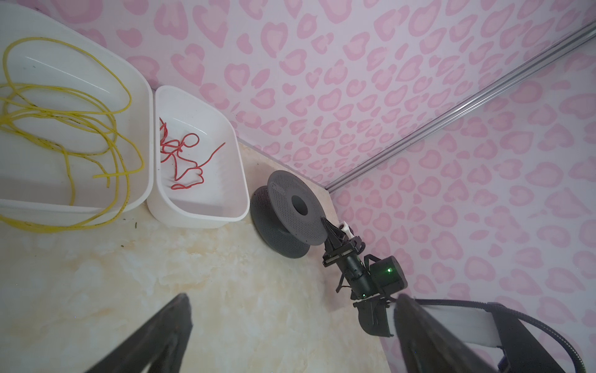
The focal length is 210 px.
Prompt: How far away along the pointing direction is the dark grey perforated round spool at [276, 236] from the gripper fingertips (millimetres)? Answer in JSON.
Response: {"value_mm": 335}

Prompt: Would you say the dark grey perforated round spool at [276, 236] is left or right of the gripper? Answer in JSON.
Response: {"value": "left"}

